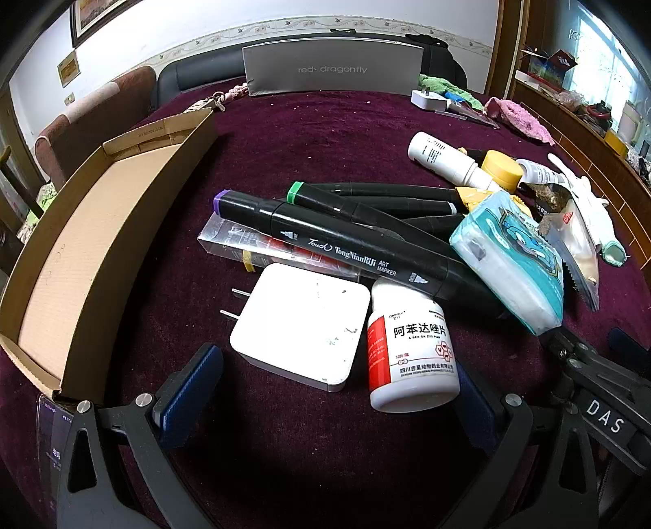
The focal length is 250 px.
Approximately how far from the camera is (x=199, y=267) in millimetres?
138

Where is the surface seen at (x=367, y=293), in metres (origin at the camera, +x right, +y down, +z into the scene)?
(0.017, 0.008, 0.103)

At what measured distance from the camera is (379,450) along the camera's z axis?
0.085 metres

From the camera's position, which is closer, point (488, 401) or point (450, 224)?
point (488, 401)

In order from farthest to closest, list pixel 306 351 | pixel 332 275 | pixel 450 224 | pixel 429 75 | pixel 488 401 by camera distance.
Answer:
pixel 429 75, pixel 450 224, pixel 332 275, pixel 306 351, pixel 488 401

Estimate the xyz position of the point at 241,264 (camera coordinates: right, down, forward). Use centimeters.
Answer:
(-5.0, -0.6, 13.9)

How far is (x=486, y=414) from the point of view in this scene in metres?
0.060

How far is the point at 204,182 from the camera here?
190 millimetres

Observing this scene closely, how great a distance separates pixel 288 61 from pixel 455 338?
417 millimetres

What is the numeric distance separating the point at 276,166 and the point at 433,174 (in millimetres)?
135

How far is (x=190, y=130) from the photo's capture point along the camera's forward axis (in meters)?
0.229

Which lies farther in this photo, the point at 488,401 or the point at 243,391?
the point at 243,391

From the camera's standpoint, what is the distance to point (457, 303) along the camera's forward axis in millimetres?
92

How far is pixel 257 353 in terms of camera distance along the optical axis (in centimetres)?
8.8

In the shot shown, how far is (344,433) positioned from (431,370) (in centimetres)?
4.7

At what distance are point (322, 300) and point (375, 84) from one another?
1.276 ft

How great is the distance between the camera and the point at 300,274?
10.8 cm

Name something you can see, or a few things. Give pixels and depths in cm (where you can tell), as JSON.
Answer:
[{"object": "yellow-capped bottle", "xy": [500, 171], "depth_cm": 15.9}, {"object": "teal tissue pack", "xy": [512, 260], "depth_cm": 7.0}, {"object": "white pill bottle", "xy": [411, 350], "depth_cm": 7.9}, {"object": "white charger", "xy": [301, 325], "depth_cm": 9.4}, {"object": "maroon tablecloth", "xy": [309, 134], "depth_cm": 23.2}, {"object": "open cardboard box", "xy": [93, 244]}]
